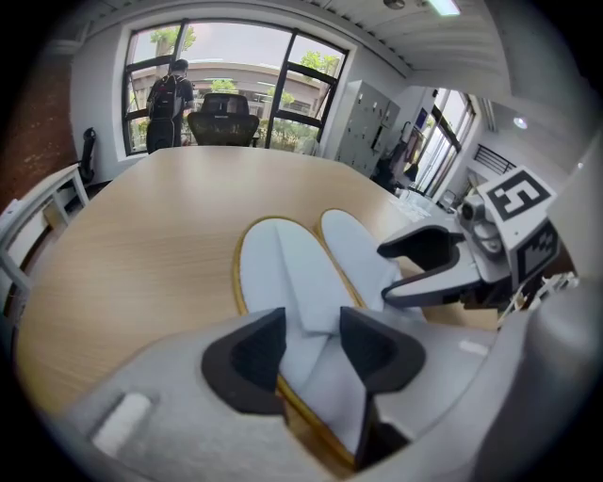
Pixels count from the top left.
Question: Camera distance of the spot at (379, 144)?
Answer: 1.95 meters

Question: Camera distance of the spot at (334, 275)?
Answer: 0.13 meters

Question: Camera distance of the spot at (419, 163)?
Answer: 3.46 meters

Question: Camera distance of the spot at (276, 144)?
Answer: 2.22 meters

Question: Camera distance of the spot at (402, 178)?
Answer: 2.92 meters

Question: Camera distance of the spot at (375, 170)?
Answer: 2.79 meters

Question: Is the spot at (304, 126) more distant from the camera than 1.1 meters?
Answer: yes

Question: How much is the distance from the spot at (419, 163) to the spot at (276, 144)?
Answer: 4.35 meters

